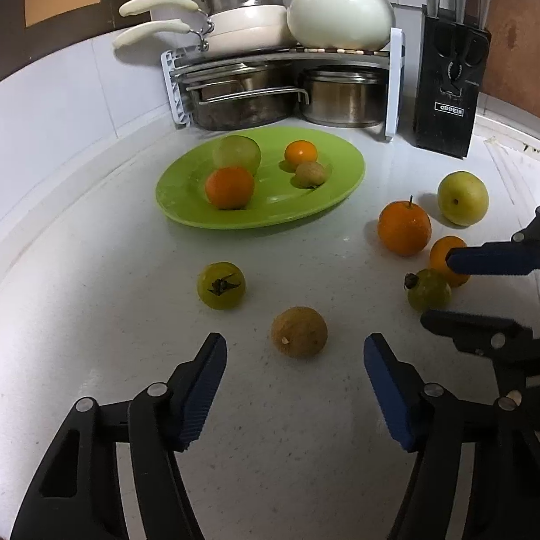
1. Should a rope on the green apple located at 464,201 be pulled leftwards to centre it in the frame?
yes
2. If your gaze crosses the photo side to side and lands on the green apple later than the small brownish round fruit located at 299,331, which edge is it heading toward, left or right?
right
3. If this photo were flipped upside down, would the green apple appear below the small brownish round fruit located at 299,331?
yes
